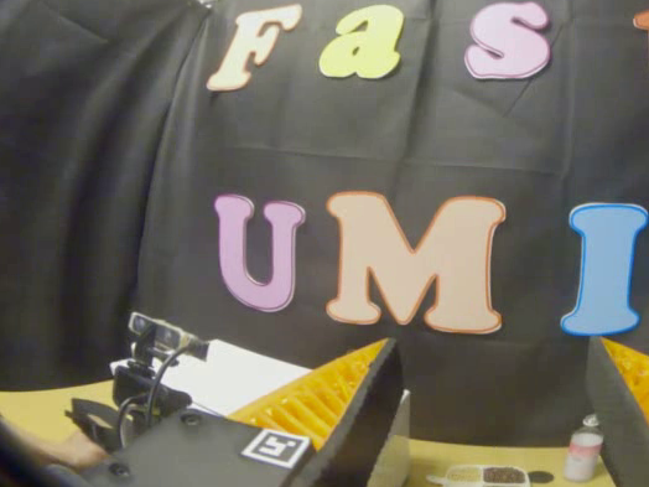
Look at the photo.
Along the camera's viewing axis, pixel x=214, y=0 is 47.2in out.
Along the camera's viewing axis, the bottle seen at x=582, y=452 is 19.8in out.
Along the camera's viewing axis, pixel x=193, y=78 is 46.0in out.
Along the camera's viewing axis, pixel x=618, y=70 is 22.2in out.
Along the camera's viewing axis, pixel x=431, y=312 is 30.9in out.
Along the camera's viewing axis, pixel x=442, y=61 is 30.0in out.
